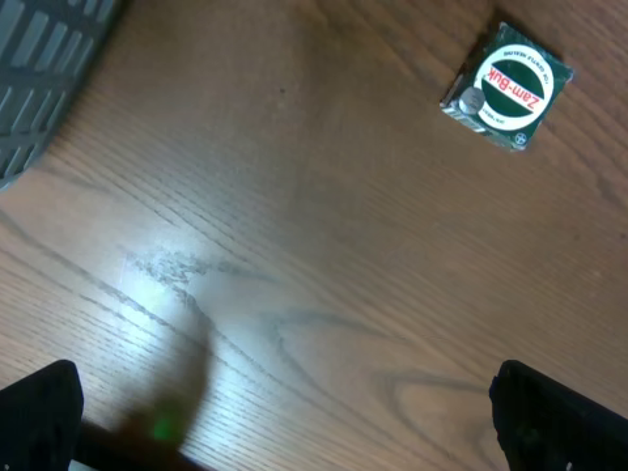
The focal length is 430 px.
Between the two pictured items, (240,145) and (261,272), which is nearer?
(240,145)

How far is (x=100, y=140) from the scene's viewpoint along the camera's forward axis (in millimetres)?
299

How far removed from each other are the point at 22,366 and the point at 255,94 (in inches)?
11.45

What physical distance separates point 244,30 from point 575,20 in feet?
0.778

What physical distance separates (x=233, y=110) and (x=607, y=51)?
0.277 m

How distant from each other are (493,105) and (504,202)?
80 millimetres

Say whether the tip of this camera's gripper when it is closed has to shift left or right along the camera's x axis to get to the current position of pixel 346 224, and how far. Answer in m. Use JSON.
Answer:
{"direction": "right", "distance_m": 0.032}

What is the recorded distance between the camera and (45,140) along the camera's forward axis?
0.262 m

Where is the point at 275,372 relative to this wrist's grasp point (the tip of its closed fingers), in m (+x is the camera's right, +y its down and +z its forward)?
(-0.025, 0.081, 0.260)

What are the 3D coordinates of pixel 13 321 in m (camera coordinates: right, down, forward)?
(-0.242, 0.069, 0.322)

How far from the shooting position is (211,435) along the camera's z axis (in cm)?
36.3

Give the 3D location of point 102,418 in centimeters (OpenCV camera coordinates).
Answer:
(-18.1, 15.7, 34.9)

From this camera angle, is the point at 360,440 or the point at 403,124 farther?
the point at 360,440

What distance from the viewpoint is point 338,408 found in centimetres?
36.9

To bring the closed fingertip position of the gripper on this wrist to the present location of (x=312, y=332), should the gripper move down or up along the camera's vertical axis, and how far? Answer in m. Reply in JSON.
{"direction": "down", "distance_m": 0.046}

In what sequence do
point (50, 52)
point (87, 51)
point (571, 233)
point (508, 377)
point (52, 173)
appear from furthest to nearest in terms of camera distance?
1. point (571, 233)
2. point (52, 173)
3. point (87, 51)
4. point (50, 52)
5. point (508, 377)

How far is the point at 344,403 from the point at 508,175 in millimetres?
229

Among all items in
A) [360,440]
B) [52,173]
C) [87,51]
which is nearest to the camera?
[87,51]

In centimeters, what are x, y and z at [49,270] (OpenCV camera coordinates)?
(-20.7, 2.7, 31.6)

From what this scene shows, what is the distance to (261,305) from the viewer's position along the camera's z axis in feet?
1.117

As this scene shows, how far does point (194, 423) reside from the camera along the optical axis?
1.177ft

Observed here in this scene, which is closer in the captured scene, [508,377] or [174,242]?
[508,377]

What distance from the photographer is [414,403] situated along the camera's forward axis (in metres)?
0.375

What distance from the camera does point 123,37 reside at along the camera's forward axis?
286mm

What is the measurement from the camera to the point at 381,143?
12.66 inches

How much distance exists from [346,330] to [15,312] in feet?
0.878

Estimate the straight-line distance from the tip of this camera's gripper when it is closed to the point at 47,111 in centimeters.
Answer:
23.3
